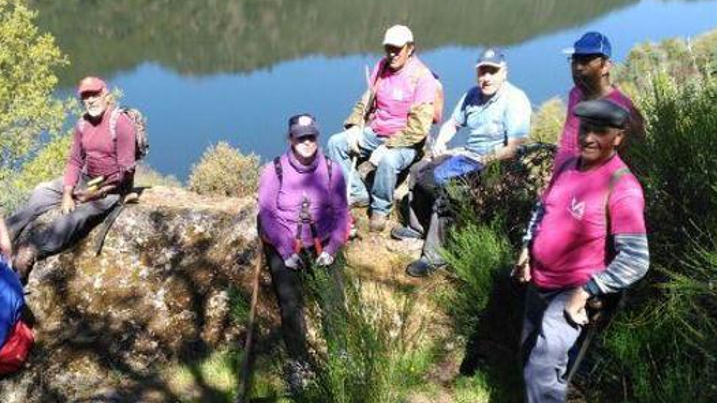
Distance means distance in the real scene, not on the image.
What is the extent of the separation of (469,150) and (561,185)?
2193mm

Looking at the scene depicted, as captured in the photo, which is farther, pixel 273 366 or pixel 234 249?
pixel 234 249

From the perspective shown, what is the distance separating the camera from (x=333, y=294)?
2.40 m

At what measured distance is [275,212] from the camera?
4.12m

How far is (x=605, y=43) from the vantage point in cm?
360

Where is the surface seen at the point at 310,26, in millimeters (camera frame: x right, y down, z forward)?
(-4199, -14977, 61377)

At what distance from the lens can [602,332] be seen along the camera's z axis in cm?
342

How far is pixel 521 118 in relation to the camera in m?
5.09

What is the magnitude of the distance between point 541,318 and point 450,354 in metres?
1.10

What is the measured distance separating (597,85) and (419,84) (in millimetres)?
2053

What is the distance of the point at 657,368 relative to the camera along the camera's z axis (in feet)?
11.1

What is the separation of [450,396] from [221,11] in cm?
6259

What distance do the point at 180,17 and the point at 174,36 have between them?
463 centimetres

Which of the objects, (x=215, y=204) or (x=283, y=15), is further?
(x=283, y=15)

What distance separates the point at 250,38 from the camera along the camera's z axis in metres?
57.9

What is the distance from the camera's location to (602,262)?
3105mm

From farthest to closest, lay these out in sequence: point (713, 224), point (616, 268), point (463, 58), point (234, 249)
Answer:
point (463, 58), point (234, 249), point (713, 224), point (616, 268)

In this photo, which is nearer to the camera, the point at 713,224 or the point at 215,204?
the point at 713,224

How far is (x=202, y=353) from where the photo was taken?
4751 mm

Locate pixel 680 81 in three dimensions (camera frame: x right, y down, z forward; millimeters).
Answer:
(2093, -786, 5004)

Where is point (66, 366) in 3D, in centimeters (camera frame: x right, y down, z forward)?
(-207, 117, 481)

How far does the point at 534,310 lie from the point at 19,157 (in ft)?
76.4

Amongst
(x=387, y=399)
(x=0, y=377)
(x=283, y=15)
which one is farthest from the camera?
(x=283, y=15)
